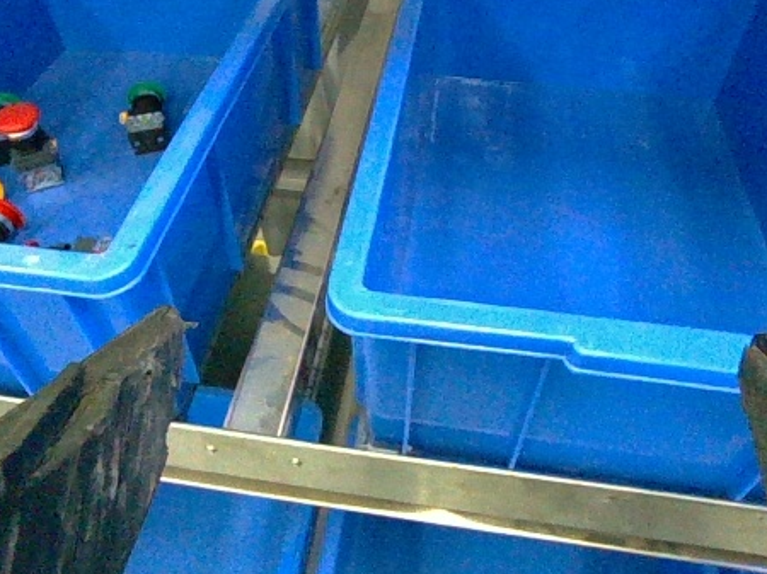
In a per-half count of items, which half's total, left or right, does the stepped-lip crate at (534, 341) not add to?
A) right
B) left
B) left

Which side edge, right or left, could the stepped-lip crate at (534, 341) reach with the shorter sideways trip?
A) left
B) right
B) right

